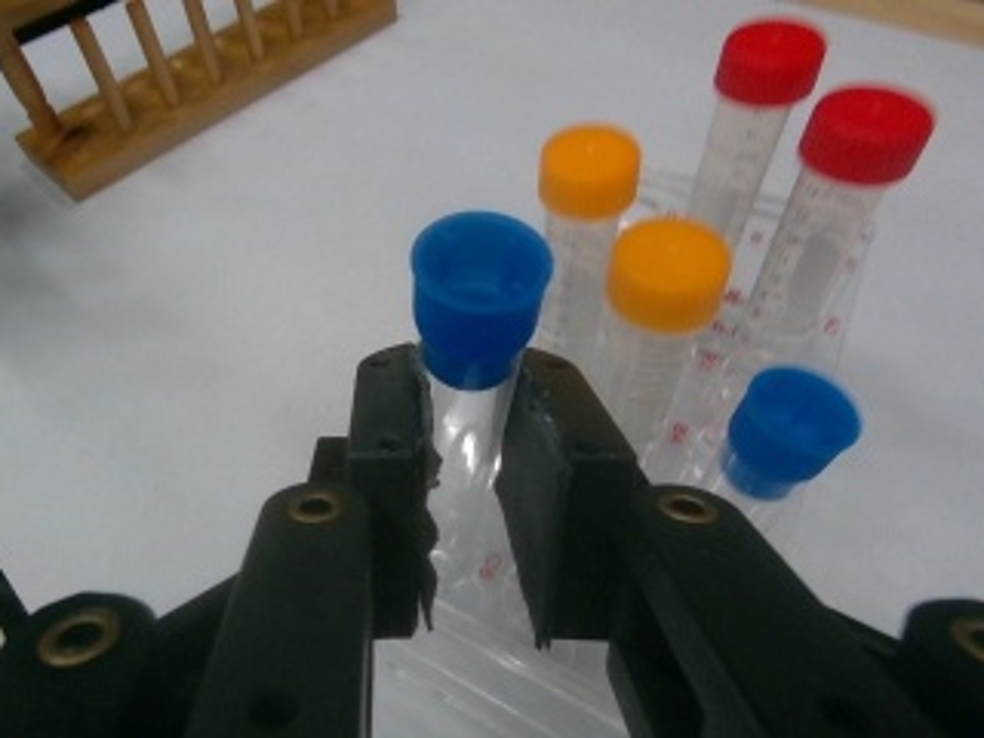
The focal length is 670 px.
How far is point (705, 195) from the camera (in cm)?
17.8
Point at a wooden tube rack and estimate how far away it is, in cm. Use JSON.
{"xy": [90, 142], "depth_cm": 36.3}
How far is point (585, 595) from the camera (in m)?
0.079
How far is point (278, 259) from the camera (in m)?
0.311
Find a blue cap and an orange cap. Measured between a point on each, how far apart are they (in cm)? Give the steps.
Blue cap: pixel (791, 428), depth ≈ 10.1 cm
Orange cap: pixel (588, 152), depth ≈ 14.0 cm
Offset across the image ≈ 5.8 cm
Depth offset = 14.0 - 10.1 = 3.9 cm
Total distance = √(offset across the image² + depth offset²) = √(5.8² + 3.9²) = 7.0 cm
